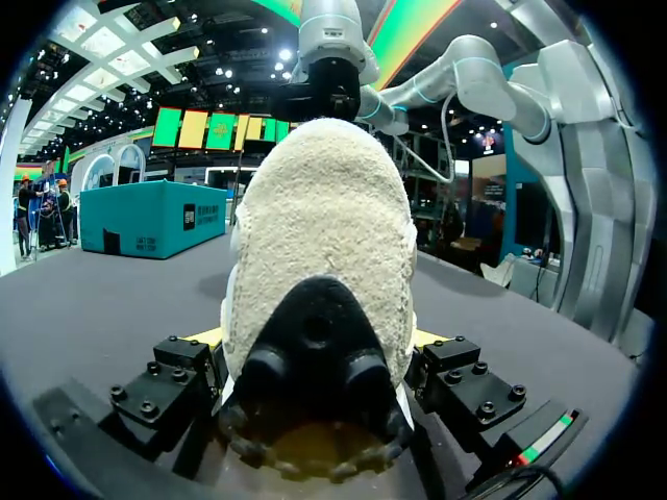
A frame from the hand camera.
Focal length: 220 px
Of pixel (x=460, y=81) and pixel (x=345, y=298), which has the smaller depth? pixel (x=345, y=298)
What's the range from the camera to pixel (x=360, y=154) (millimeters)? ~82 mm
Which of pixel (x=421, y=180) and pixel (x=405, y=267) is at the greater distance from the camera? pixel (x=421, y=180)
